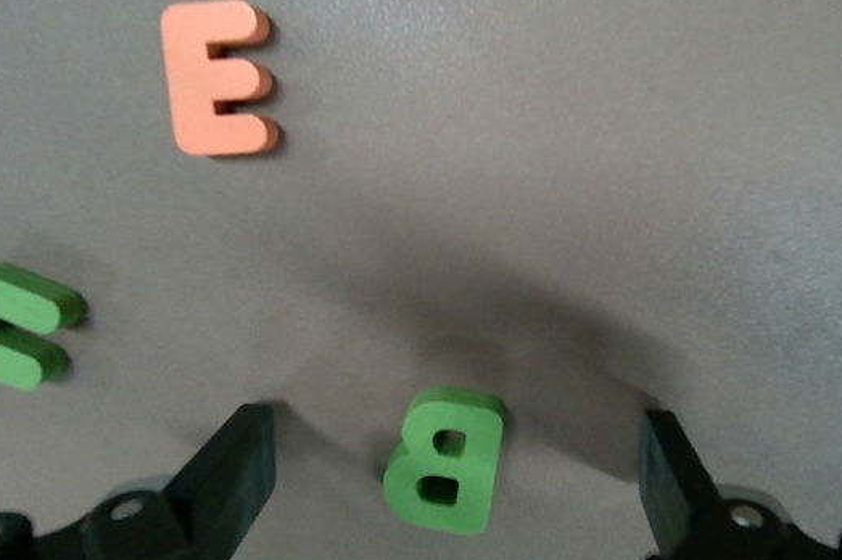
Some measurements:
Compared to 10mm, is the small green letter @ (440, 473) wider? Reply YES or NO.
YES

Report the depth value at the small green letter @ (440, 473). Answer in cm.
~14cm

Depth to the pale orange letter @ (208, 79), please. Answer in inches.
~5in

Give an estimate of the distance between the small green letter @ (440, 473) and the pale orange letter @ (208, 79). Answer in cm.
~10cm

